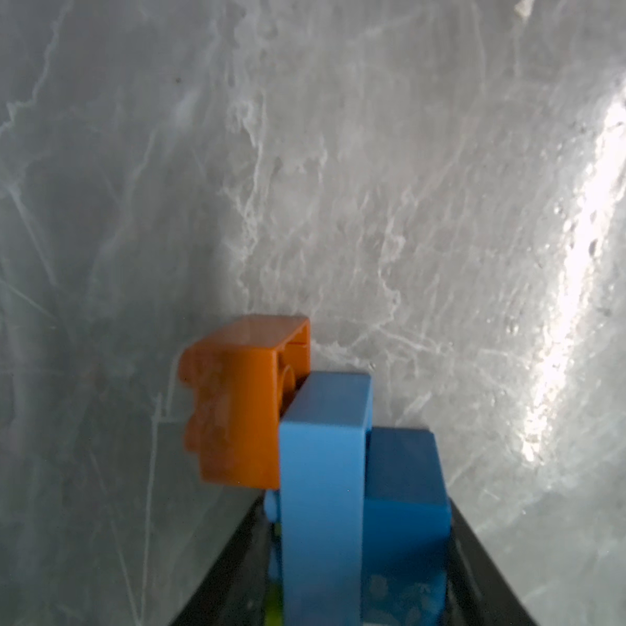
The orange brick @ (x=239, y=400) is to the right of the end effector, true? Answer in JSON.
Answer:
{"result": false}
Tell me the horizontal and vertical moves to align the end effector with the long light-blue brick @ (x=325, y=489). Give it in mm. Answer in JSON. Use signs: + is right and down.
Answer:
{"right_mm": -7, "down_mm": -23}
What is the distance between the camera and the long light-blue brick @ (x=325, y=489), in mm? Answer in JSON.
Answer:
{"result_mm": 75}
